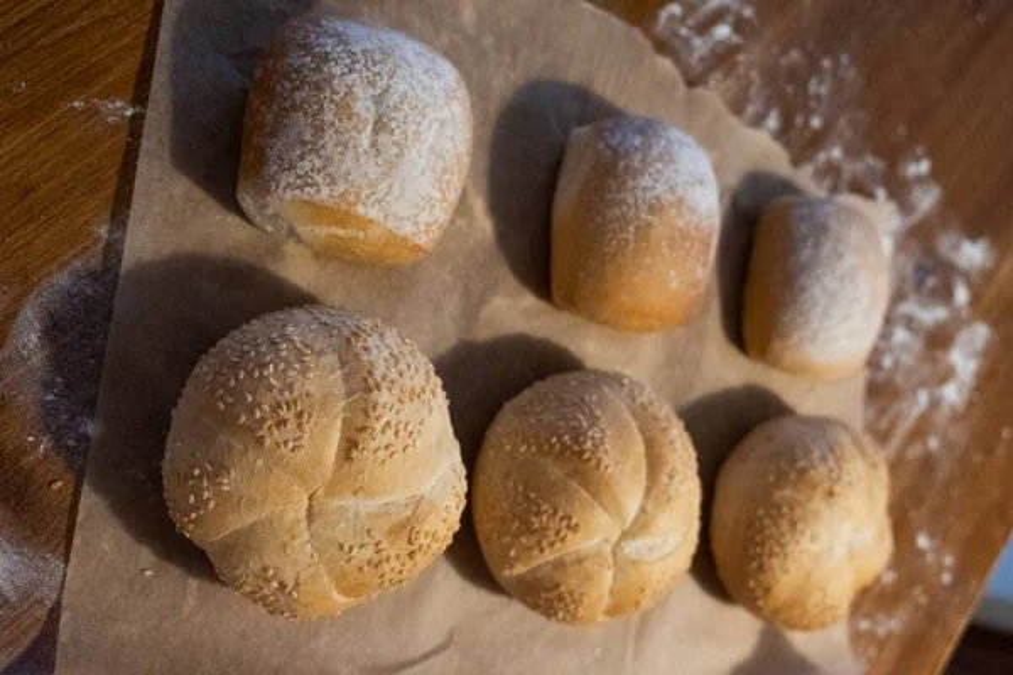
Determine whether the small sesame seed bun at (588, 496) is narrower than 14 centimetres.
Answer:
Yes
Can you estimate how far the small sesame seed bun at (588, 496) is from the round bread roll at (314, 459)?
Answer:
Roughly 10.9 centimetres in a straight line.
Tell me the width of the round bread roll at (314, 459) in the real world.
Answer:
I'd put it at 10.0 centimetres.
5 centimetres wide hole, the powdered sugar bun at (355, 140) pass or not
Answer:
No
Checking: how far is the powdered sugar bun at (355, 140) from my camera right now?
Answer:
It's about 46.7 centimetres away.
